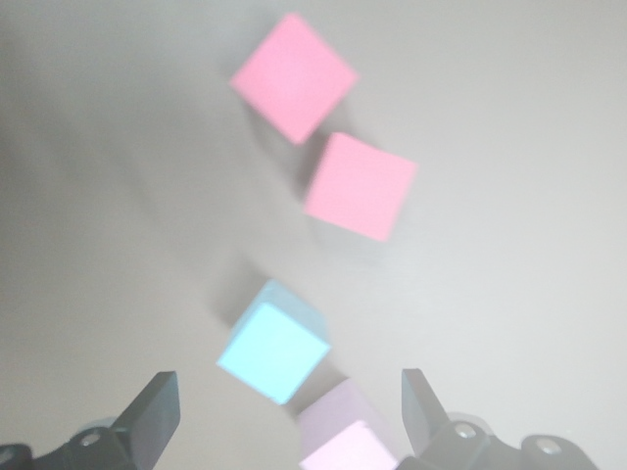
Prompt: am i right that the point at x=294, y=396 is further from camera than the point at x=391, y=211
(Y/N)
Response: Y

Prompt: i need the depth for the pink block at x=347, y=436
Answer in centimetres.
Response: 29.2

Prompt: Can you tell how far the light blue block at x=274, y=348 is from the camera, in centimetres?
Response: 27.3

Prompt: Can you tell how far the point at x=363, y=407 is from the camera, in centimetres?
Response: 31.7

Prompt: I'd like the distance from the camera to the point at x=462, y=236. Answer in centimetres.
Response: 32.9

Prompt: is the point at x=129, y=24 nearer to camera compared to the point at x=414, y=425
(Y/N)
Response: N

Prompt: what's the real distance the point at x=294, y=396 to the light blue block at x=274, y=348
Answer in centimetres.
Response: 9.9

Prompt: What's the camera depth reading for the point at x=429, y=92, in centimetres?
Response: 30.8

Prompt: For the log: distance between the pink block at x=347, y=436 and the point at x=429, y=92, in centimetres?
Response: 28.1

